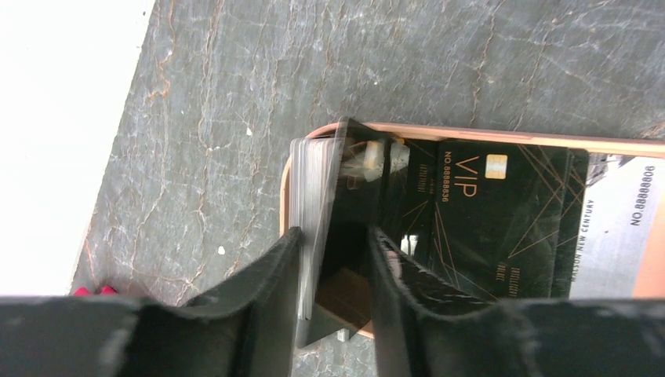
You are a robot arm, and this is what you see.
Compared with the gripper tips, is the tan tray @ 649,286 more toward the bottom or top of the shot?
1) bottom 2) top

1

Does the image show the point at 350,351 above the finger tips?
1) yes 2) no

2

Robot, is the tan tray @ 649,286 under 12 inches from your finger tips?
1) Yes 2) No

1

